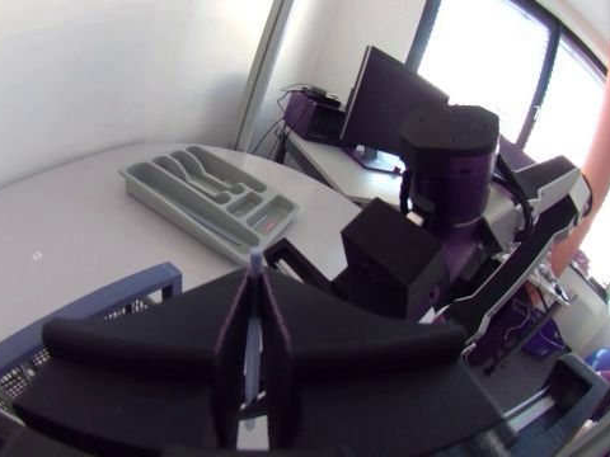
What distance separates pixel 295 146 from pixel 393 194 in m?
0.532

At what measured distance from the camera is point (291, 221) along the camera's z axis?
732 millimetres

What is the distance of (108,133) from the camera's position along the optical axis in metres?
0.650

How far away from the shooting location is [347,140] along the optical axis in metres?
1.249

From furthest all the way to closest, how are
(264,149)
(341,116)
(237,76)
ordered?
(264,149) > (341,116) > (237,76)

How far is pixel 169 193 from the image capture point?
23.64 inches

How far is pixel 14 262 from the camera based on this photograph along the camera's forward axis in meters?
0.290

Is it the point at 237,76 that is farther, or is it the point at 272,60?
the point at 237,76

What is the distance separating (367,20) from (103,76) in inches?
76.63

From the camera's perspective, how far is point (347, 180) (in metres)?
1.141

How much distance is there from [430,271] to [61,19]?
0.750 metres

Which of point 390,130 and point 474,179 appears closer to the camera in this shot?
point 474,179

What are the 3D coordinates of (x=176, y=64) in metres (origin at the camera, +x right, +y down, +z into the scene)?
(-0.401, -0.535, 0.753)

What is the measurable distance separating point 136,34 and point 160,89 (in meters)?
0.227

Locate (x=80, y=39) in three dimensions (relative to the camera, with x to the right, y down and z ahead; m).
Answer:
(-0.495, -0.434, 0.400)

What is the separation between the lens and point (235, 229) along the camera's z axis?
1.898ft

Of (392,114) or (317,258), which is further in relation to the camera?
(392,114)

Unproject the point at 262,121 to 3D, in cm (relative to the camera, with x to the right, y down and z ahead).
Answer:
(-21.1, -56.0, 141.7)

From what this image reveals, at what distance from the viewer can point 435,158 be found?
0.132 meters

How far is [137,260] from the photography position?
0.436 m

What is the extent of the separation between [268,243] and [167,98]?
0.642 m

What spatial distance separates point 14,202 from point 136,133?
47.6cm

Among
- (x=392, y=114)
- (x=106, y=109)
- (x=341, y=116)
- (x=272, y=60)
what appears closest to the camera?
(x=106, y=109)
